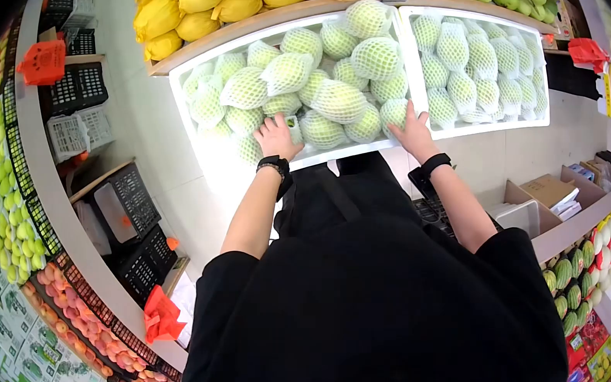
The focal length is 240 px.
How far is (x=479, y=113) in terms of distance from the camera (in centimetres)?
49.5

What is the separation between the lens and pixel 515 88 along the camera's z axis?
39.8 cm

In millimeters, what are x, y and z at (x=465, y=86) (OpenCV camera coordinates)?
(371, -262, 428)

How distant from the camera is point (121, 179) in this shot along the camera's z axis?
1.100m

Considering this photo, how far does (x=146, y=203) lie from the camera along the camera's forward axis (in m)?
1.285

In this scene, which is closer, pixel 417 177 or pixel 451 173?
pixel 451 173

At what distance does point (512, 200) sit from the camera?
49.96 inches

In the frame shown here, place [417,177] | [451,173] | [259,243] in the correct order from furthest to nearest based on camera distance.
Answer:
[417,177] → [451,173] → [259,243]

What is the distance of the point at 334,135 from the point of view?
529mm

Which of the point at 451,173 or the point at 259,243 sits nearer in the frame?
the point at 259,243

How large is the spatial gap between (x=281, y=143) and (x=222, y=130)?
17.1 centimetres

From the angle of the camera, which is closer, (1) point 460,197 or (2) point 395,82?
(1) point 460,197

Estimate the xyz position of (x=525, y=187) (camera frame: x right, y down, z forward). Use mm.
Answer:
(1651, -96, 1212)

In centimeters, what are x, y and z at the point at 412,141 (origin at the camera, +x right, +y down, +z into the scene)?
(20.6, -10.0, 42.1)

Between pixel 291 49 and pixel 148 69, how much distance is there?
0.331m

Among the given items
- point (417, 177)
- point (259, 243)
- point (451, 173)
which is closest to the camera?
point (259, 243)

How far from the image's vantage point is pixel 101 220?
1151 millimetres

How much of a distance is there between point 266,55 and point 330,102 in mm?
183

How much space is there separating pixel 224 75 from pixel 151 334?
1215mm

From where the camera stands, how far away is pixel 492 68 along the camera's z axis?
0.389 meters

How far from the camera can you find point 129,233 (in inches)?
51.17

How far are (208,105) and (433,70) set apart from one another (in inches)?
20.35

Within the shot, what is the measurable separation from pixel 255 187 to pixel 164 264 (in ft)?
4.557
